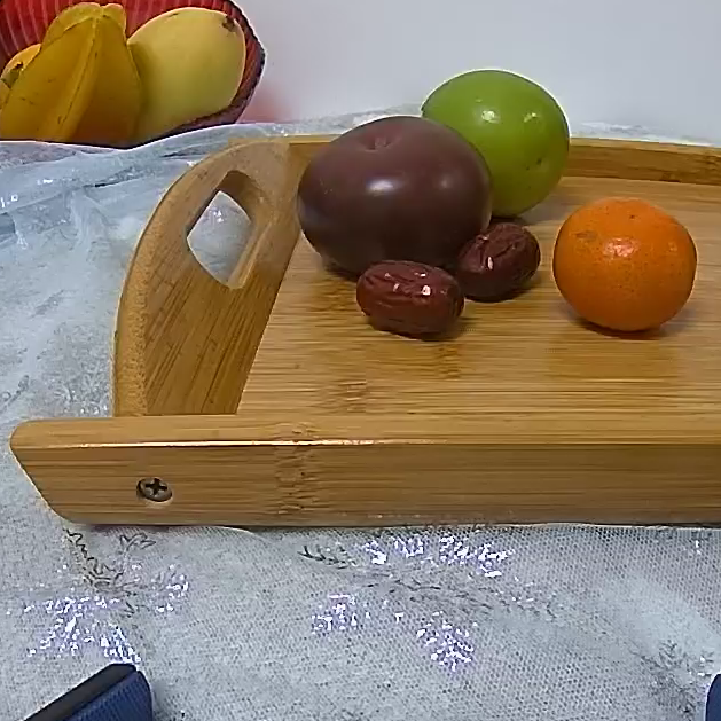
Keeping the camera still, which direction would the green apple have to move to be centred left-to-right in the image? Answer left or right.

left

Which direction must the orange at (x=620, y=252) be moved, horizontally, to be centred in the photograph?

left

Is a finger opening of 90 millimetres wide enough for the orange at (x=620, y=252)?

yes

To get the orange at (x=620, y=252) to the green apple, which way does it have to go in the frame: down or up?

up

